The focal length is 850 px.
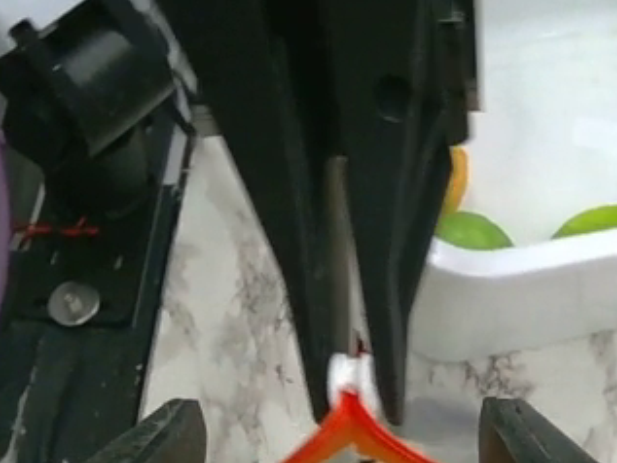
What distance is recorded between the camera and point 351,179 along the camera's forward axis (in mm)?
182

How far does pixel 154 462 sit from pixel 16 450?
0.39 metres

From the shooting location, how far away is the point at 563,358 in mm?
494

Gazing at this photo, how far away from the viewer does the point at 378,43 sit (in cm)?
16.7

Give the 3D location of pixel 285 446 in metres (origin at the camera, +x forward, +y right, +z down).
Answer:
(0.465, -0.012, 0.120)

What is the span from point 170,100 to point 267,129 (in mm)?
422

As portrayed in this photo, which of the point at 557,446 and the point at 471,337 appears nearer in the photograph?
the point at 557,446

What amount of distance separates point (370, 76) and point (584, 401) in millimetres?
366

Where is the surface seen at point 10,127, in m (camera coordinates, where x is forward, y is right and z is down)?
(0.472, -0.158, -0.054)

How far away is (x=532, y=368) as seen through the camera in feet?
1.61

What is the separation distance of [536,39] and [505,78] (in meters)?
0.05

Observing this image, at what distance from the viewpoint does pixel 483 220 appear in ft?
1.56

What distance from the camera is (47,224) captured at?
54.3 cm

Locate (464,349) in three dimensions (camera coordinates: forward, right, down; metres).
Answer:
(0.471, 0.089, 0.067)

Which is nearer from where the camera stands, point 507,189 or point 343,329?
point 343,329

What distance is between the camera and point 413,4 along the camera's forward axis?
16.1cm

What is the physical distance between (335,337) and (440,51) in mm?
70

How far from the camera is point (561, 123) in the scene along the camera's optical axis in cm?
60.3

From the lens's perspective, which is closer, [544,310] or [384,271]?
[384,271]

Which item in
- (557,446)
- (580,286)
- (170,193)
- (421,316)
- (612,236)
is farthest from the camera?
(170,193)

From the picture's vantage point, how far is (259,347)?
1.646ft

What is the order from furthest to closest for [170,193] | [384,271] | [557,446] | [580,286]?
[170,193] > [580,286] > [384,271] > [557,446]

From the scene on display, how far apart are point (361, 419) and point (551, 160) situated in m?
0.43
